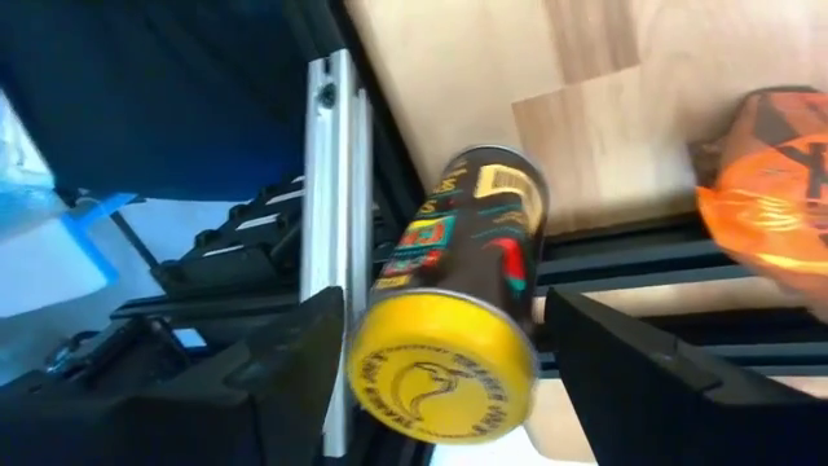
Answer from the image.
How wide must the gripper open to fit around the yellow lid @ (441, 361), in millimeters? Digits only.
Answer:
43
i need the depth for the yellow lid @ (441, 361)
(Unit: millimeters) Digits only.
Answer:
95
